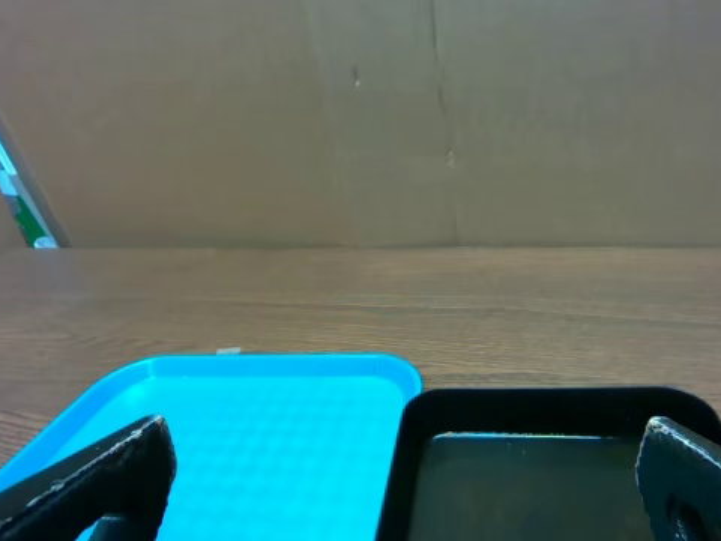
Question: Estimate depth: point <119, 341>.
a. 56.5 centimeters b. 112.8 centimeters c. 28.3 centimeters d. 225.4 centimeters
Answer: a.

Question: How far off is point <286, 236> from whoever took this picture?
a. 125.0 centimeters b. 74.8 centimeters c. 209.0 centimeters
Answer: b.

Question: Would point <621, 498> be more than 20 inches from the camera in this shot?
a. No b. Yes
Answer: a.

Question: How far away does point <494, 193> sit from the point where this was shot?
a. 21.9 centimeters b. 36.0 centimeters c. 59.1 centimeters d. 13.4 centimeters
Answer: c.

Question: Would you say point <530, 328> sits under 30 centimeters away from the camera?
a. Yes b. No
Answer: b.

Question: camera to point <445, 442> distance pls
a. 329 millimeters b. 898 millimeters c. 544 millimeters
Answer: a.

